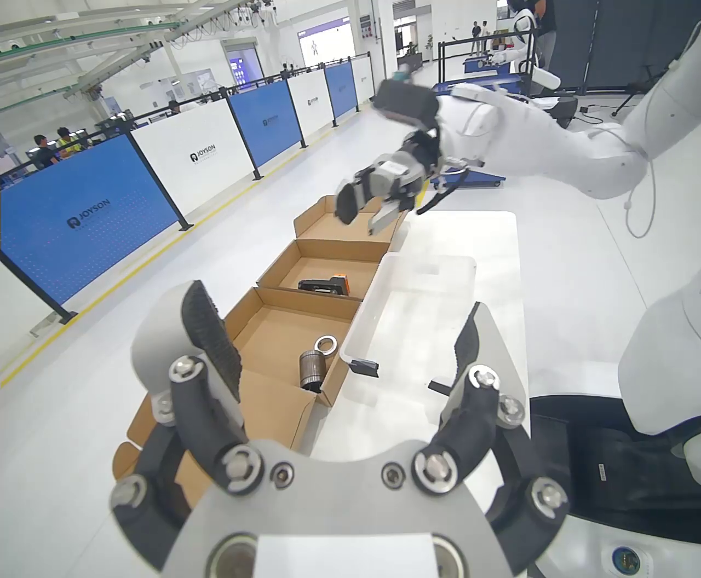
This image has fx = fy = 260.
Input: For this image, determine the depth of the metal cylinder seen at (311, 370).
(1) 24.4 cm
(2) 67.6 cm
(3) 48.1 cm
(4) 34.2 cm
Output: (3) 48.1 cm
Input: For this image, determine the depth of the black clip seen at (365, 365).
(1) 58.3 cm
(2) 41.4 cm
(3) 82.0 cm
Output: (2) 41.4 cm
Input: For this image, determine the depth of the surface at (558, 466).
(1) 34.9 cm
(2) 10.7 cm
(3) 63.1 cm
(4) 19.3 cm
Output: (3) 63.1 cm
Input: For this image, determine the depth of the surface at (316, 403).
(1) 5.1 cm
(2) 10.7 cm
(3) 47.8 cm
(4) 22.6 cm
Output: (3) 47.8 cm
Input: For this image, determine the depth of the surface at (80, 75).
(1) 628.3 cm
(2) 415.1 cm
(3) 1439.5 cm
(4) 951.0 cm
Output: (2) 415.1 cm
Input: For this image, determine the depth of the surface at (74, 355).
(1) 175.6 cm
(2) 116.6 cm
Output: (1) 175.6 cm
